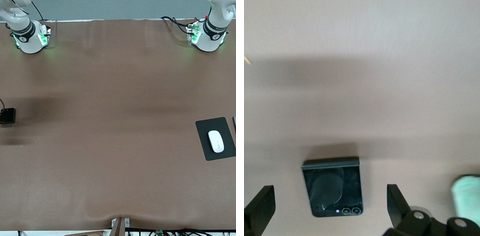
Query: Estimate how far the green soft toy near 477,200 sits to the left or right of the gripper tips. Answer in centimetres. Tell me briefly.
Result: Something like 15.9 cm to the right.
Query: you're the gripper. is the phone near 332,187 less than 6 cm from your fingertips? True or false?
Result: False.
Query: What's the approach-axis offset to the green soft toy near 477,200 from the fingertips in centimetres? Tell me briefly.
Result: Still 4.0 cm.
